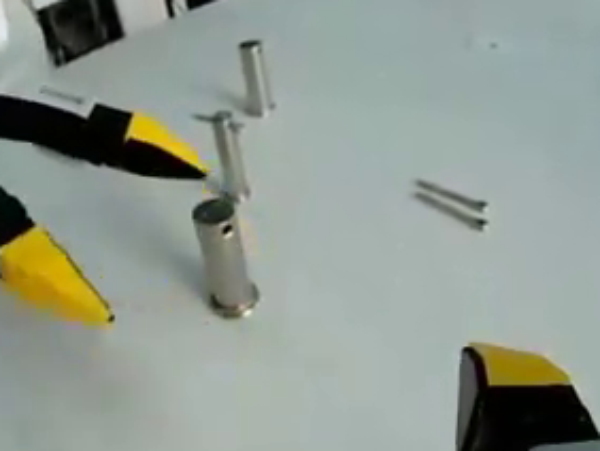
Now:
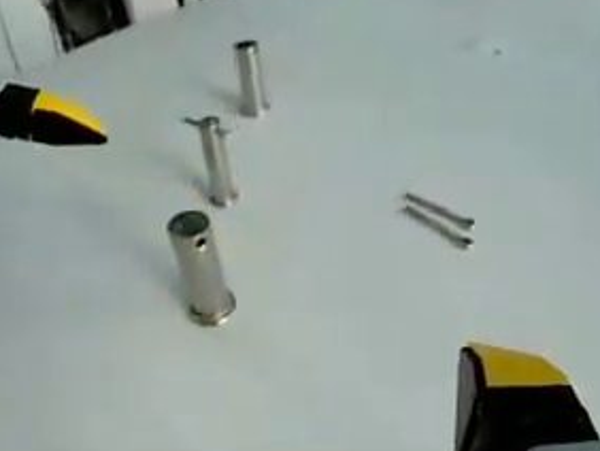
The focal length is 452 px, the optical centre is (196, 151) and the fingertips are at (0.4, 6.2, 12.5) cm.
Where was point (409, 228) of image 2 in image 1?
[422, 212]
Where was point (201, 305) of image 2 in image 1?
[223, 297]
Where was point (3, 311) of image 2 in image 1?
[16, 308]
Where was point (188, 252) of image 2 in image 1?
[213, 240]
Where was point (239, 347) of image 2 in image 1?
[258, 340]
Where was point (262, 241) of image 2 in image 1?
[281, 233]
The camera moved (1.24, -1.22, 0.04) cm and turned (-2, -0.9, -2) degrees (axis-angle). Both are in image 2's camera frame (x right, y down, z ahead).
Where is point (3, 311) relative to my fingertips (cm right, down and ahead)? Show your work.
Match in image 1: (16, 308)
Lens distortion: too large to triangulate
Depth: about 25.2 cm
Right of the camera: about -12.1 cm
Down from the camera: about 10.0 cm
Offset = (right, down, depth) - fingertips = (-12.1, 10.0, 25.2) - (0.4, 6.2, 12.5) = (-12.5, 3.8, 12.7) cm
Between the fingers? no
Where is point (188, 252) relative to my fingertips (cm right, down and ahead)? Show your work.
Match in image 1: (213, 240)
Lens distortion: small
Without the rotation = (213, 240) rotated by (2, 0.9, 2) degrees = (217, 224)
Disparity in x = 217 - 188 = 29 px
Pixels from centre = 217 - 196 = 21 px
Depth = (focal length * move right - pixels from centre * move ahead) / disparity = (452 * 1.24 - 21 * 0.04) / 29 = (560.48 - 0.84) / 29 = 559.64 / 29 = 19.3 cm
Right of the camera = (x - centre x) * depth / focal length = (188 - 196) * 19.3 / 452 = -0.3 cm
Down from the camera = (y - centre y) * depth / focal length = (252 - 151) * 19.3 / 452 = 4.3 cm
Offset = (right, down, depth) - fingertips = (-0.3, 4.3, 19.3) - (0.4, 6.2, 12.5) = (-0.7, -1.9, 6.8) cm
Between the fingers? no
